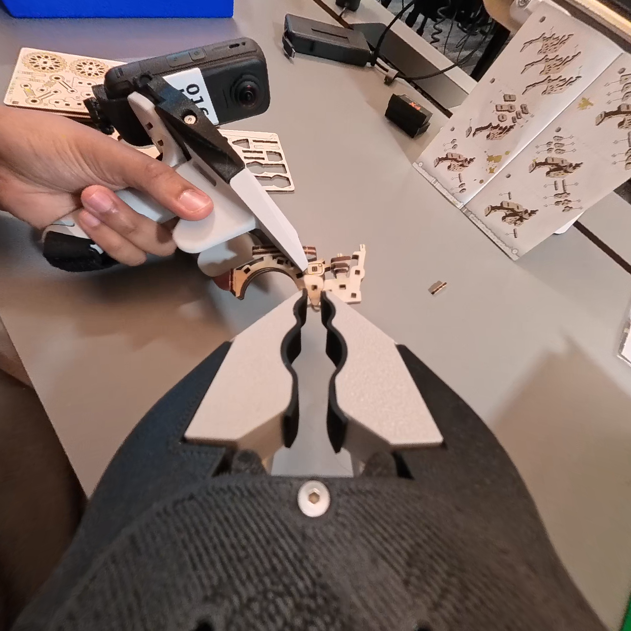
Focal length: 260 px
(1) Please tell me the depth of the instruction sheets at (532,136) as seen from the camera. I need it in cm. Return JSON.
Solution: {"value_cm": 27.5}
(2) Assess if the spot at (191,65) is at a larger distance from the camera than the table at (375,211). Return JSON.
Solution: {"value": false}
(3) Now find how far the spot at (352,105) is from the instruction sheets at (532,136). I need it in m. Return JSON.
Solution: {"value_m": 0.228}
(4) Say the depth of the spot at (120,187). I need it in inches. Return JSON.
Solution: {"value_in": 6.2}
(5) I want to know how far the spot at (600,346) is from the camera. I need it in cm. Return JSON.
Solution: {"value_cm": 28.2}
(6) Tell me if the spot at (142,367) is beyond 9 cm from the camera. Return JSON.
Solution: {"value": true}
